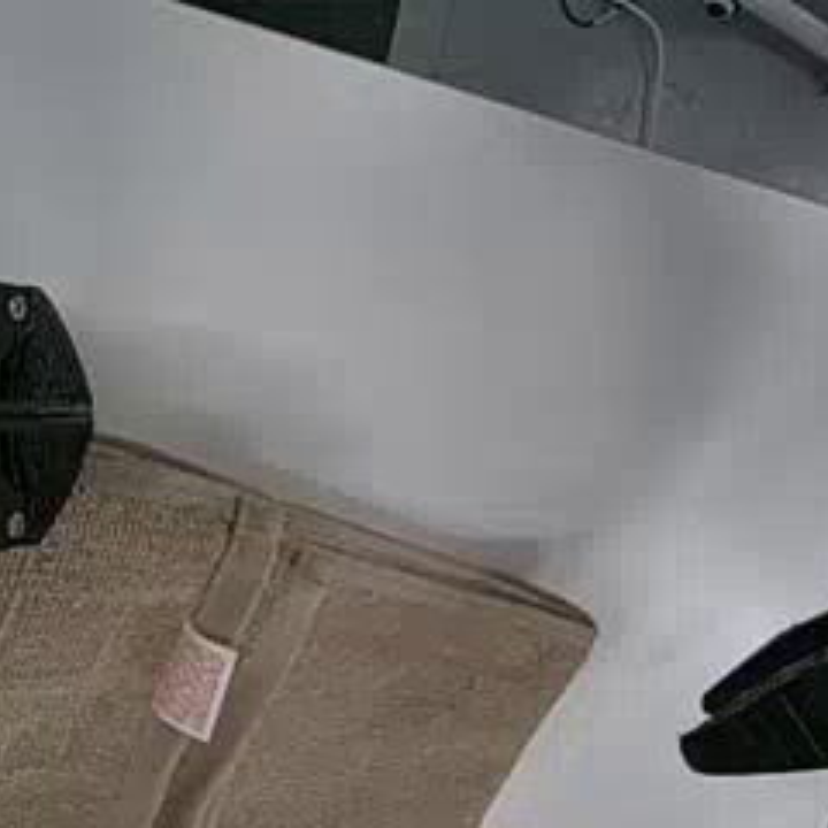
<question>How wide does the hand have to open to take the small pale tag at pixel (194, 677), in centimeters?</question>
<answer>2.2 centimeters.</answer>
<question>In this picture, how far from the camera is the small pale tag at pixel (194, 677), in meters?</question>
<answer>0.260 meters.</answer>
